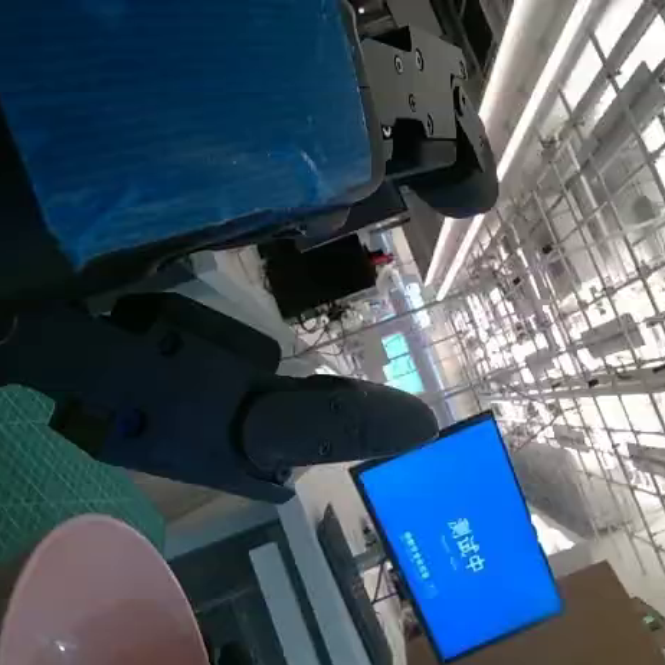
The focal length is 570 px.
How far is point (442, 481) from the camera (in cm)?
133.2
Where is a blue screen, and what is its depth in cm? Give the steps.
Position in the image: (458, 534)
Edges: (397, 566), (527, 511)
Apparent size = sqrt((527 - 397)^2 + (566 - 511)^2) = 141 px
Physical size ≈ 34.0 cm
Distance = focal length * physical size / apparent size = 570 * 34.0 / 141 = 137.4 cm
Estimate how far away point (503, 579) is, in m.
1.37
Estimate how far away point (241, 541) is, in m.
1.10
